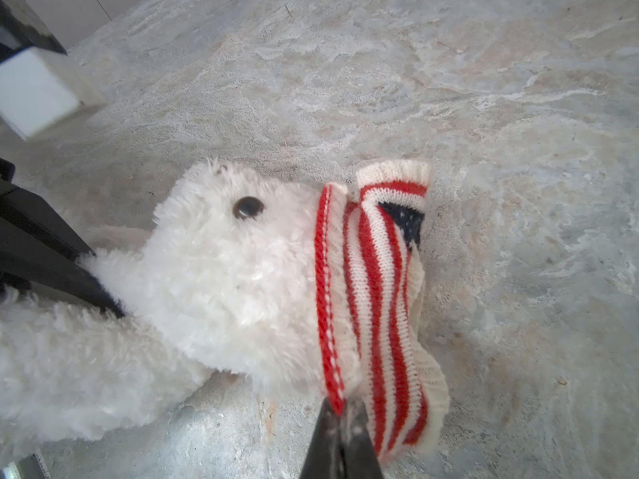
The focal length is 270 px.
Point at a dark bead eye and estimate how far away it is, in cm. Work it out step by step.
Position in the image: (248, 206)
Opposite edges: (233, 214), (260, 201)
Size in pixels = √((260 - 233)² + (214 - 201)²) = 30 px
True size ≈ 1.4 cm
Distance = focal length · true size / size in pixels = 270 · 1.4 / 30 = 12.6 cm
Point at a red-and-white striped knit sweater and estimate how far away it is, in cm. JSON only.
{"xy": [378, 365], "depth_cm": 10.2}
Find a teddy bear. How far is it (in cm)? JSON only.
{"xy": [269, 285], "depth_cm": 11.7}
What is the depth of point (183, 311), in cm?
13.2
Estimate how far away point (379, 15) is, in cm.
36.1
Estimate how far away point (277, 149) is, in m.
0.292
